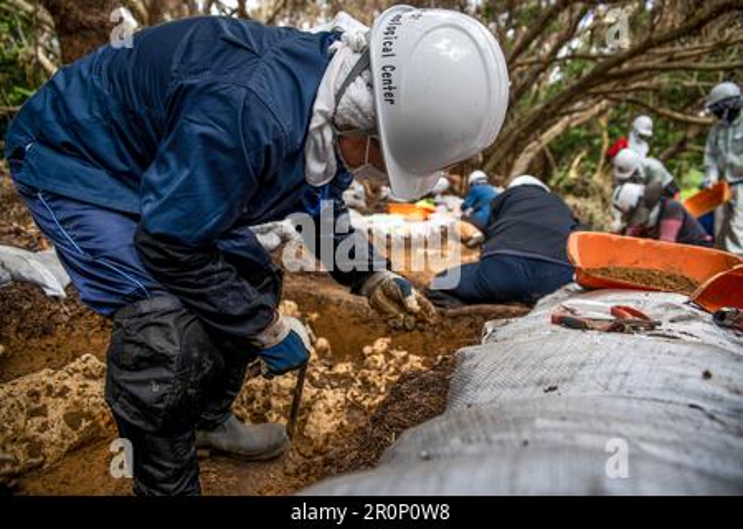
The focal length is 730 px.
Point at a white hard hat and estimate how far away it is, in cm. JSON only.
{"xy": [435, 93], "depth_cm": 113.9}
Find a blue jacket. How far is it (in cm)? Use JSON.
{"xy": [185, 146], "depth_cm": 104.5}
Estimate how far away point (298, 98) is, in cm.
111.0
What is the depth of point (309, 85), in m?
1.12
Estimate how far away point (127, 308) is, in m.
1.18
